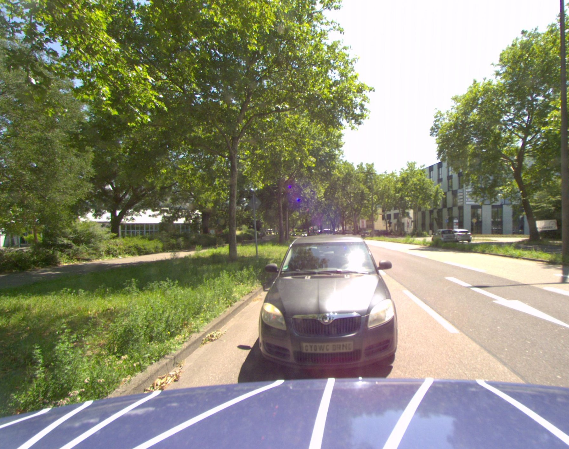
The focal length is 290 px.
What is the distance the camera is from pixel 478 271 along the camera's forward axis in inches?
382

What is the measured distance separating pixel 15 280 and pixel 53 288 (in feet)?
14.7

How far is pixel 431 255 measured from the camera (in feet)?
53.5

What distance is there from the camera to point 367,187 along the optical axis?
5370 cm

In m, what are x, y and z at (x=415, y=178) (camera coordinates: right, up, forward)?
(27.07, 9.49, 55.58)

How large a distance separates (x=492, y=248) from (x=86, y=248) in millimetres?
22155

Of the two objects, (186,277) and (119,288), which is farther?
(186,277)

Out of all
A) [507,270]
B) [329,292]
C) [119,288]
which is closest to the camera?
[329,292]

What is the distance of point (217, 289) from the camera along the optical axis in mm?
6792

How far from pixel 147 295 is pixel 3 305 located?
272cm

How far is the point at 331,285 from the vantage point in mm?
3643

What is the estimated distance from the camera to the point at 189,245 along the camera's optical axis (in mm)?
26475

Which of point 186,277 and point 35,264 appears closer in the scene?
point 186,277

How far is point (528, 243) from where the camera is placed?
876 inches

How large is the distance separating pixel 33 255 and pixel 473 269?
18493mm

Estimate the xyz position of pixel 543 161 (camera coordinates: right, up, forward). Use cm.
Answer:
(2368, 580, 2299)

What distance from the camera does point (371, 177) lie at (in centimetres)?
5318

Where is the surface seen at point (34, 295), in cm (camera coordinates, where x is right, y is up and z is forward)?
(-560, -167, 774)

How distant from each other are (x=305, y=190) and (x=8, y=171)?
91.8 ft

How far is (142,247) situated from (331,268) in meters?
17.5

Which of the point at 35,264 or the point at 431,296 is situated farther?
the point at 35,264

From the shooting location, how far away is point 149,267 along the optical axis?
1392 centimetres

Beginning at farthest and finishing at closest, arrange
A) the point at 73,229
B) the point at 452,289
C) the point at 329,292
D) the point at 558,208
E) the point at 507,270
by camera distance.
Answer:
the point at 558,208 → the point at 73,229 → the point at 507,270 → the point at 452,289 → the point at 329,292
